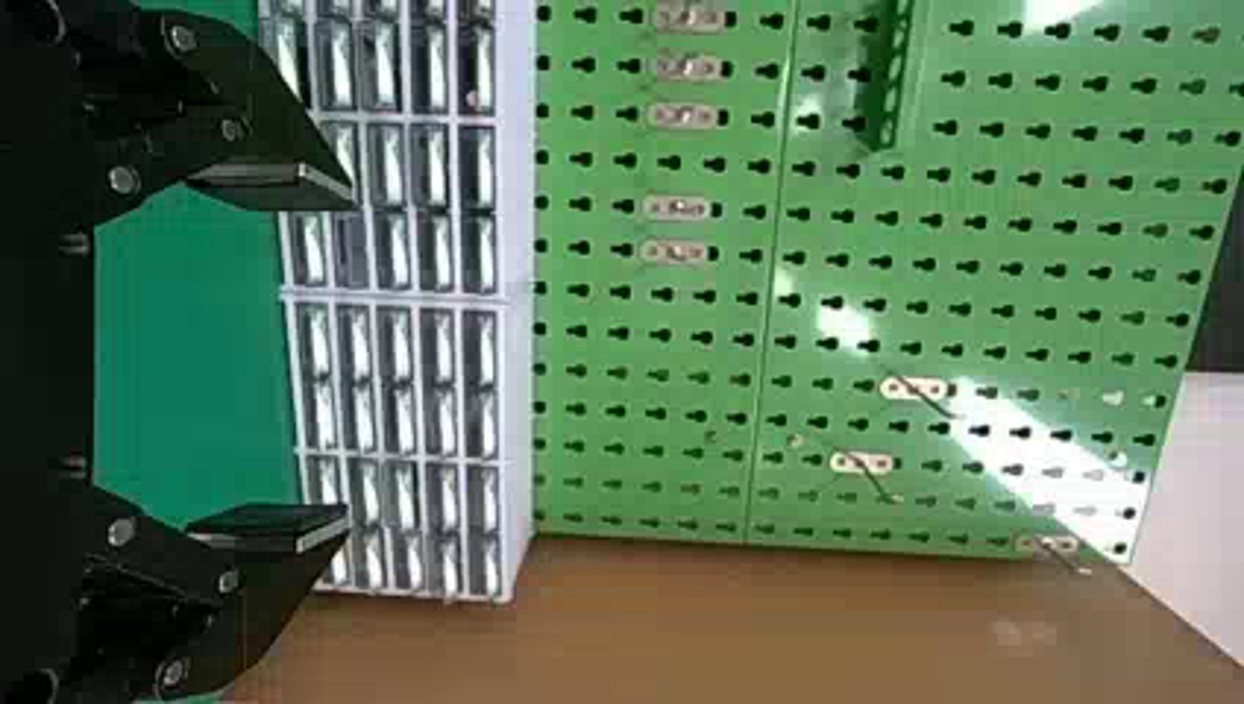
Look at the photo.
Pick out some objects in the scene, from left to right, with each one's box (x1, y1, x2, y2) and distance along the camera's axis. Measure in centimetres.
green metal pegboard: [537, 0, 1244, 560], 79.5 cm
pegboard hook: [883, 370, 956, 419], 83.4 cm

